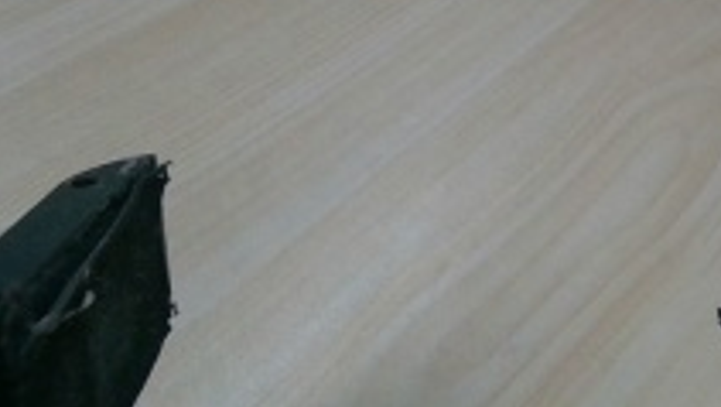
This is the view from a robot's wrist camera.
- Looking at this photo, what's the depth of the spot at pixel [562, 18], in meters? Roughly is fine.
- 0.22 m.
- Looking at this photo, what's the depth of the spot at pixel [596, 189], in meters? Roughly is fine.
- 0.18 m.
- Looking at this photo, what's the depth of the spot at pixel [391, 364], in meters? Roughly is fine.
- 0.15 m.
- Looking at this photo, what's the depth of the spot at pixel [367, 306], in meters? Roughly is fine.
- 0.16 m.
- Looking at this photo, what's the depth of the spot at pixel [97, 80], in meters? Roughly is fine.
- 0.19 m.
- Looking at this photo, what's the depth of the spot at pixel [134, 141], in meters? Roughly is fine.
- 0.18 m.
